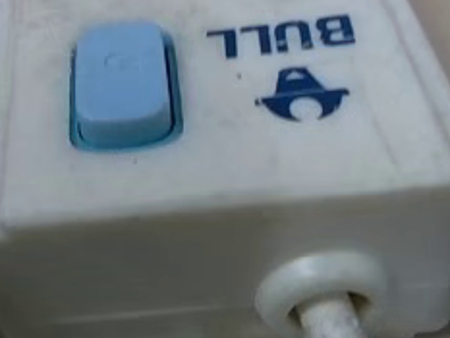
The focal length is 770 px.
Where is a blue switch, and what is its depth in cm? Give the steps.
Location: (124, 101)
Opposite edges: (72, 84), (172, 84)
Size in the image = 172 − 72 = 100 px
Actual size ≈ 1.1 cm
Distance from the camera = focal length × actual size ÷ size in the image = 770 × 1.1 ÷ 100 = 8.5 cm
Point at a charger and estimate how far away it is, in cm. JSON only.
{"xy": [226, 143], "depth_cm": 8.2}
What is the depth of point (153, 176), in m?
0.080
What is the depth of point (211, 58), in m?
0.092
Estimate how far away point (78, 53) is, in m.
0.089
